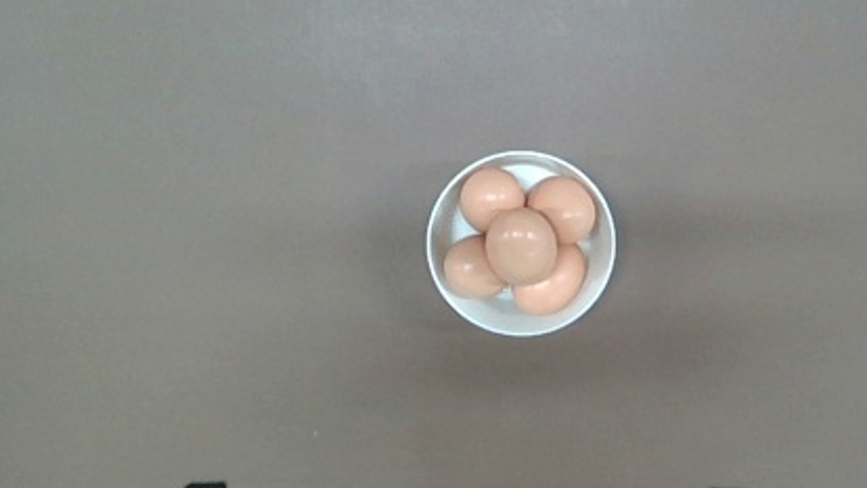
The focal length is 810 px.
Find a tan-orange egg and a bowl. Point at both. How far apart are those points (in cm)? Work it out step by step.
Tan-orange egg: pixel (553, 292), depth ~ 51.6 cm
Bowl: pixel (497, 313), depth ~ 53.2 cm
Offset in the image plane ~ 4.0 cm
Depth offset = 53.2 - 51.6 = 1.6 cm
Straight-line distance = sqrt(offset in the image plane**2 + depth offset**2) = sqrt(4.0**2 + 1.6**2) = 4.3 cm
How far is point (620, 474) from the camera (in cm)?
59.2
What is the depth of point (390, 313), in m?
0.571
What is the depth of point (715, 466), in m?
0.591
